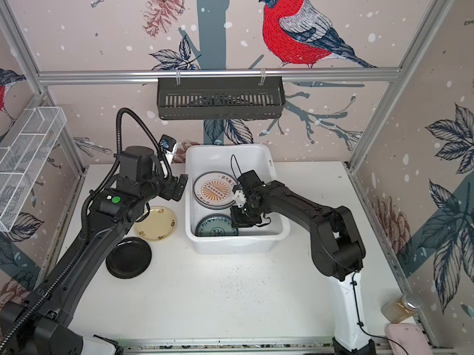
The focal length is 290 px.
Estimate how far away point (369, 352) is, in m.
0.652
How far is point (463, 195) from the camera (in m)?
0.718
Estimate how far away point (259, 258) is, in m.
0.962
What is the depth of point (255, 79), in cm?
94.6
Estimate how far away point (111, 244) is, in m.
0.509
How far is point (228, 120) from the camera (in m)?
1.125
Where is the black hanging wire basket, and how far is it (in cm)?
(194, 98), 108.1 cm
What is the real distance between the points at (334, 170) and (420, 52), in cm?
49.1
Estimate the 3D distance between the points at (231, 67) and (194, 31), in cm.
16.2
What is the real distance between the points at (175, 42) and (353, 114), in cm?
70.2
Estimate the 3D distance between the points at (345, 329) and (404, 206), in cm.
59.1
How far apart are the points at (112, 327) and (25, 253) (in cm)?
36.6
